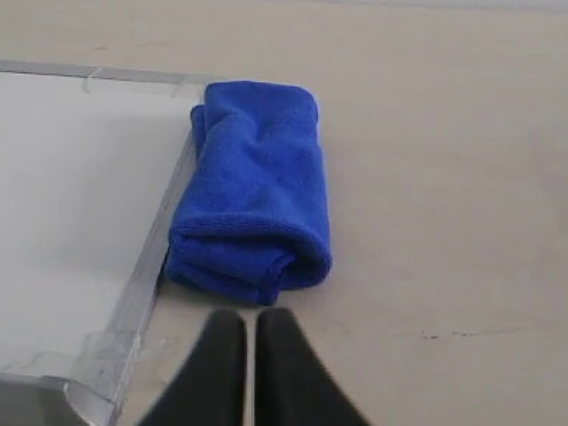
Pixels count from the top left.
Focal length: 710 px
[request] Are the camera and the blue cloth at 252,188 separated by more than 200 mm?
[reply] Yes
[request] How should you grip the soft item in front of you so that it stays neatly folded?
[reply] I should pinch all of its layers together firmly so that it doesn't unfold as I lift it.
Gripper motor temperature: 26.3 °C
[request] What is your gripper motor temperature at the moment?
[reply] 26.3 °C
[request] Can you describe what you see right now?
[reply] I see a folded blue cloth on a light, wood-like surface, next to a flat white panel with a clear edge, with dark gripper fingers at the bottom of the view.
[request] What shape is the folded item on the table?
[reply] It is roughly rectangular, with soft, rounded corners.
